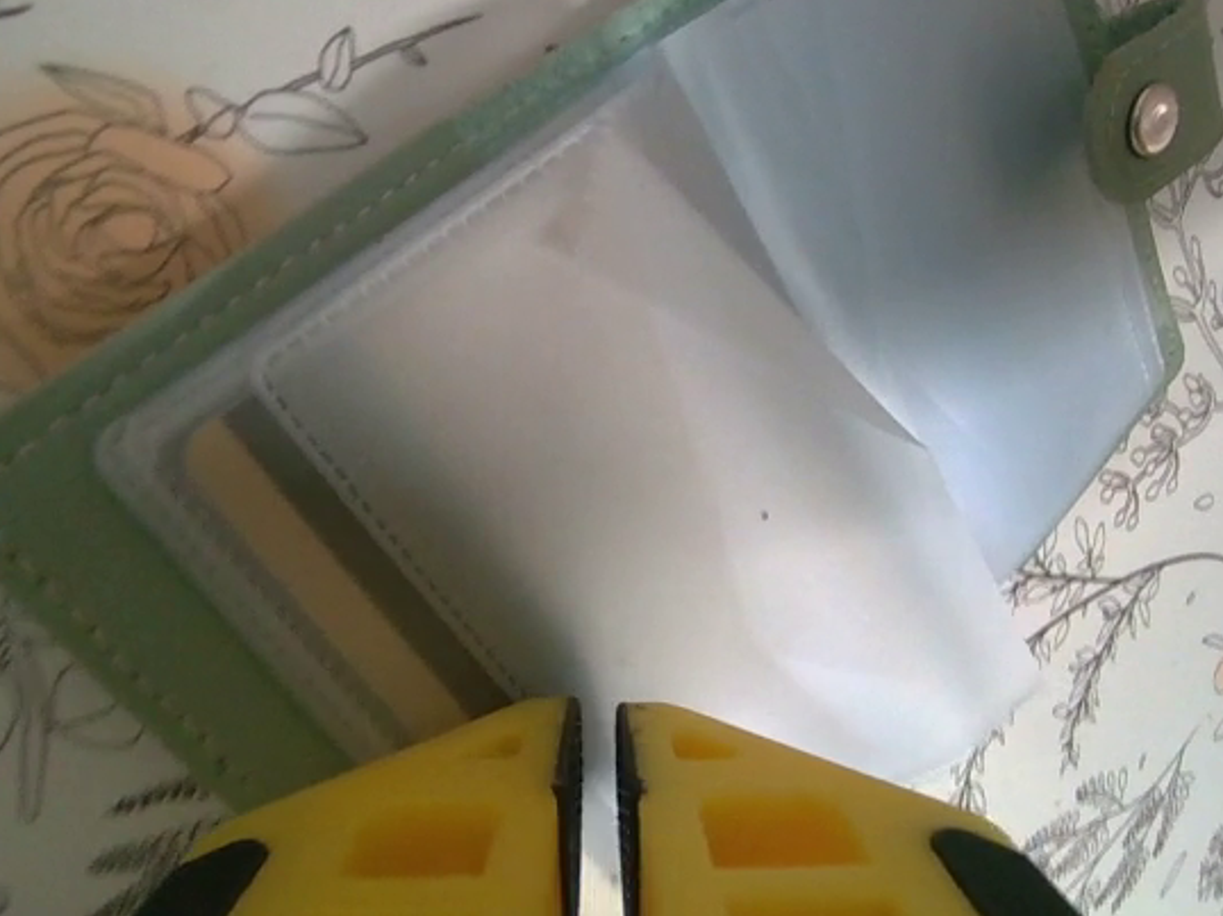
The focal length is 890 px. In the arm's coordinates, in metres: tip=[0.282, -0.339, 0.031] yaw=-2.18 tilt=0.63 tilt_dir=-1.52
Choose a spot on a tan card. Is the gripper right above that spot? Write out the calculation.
Tan card: at (314, 576)
Where the gripper would land: (561, 713)
Gap right in the picture ≈ -0.026 m
Gap up in the picture ≈ 0.020 m
Picture right, in the arm's axes = (cos(yaw), sin(yaw)) = (cos(-2.18), sin(-2.18)) = (-0.572, -0.820)
Picture up, in the arm's axes = (-sin(yaw), cos(yaw)) = (0.820, -0.572)
Move = gap right · picture right + gap up · picture up = -0.026 · (-0.572, -0.820) + 0.020 · (0.820, -0.572) = (0.031, 0.010) m
New position = tip + move = (0.282, -0.339) + (0.031, 0.010) = (0.313, -0.329) m
Length of the move = √(0.031² + 0.010²) = 0.033 m
Lined up (within 0.02 m)? 0.033 ≥ 0.02, so no
